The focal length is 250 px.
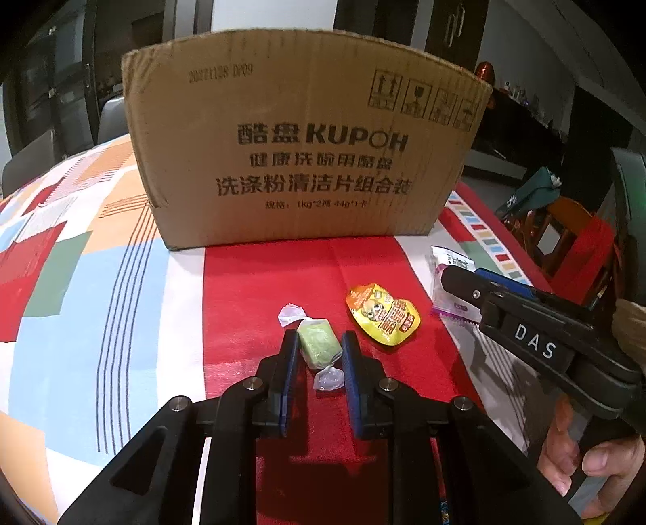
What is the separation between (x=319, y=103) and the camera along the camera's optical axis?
0.110m

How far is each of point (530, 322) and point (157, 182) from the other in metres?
0.203

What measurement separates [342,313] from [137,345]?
0.134 meters

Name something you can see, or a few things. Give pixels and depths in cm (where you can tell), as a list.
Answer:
- yellow-orange pouch (384, 315): 13.8 cm
- brown cardboard box (307, 162): 13.9 cm
- clear twist wrapper (319, 345)

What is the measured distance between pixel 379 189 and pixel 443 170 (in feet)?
0.178

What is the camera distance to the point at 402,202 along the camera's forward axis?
0.585 ft

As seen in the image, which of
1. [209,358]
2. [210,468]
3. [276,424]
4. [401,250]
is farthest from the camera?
[401,250]

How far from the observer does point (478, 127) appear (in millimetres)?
129

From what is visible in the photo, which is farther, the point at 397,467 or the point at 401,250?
the point at 401,250

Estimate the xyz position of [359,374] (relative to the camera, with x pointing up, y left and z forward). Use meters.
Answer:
(-0.036, -0.014, 0.084)

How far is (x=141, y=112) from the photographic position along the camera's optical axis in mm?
85

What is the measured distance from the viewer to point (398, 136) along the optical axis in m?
0.132

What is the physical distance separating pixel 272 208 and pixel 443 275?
0.408 feet

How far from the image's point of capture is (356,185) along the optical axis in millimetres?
159

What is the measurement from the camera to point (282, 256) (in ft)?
0.597

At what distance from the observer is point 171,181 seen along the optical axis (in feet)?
0.413

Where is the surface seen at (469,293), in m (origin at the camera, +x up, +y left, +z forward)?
(-0.011, -0.088, 0.127)

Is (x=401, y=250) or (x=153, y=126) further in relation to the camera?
(x=401, y=250)
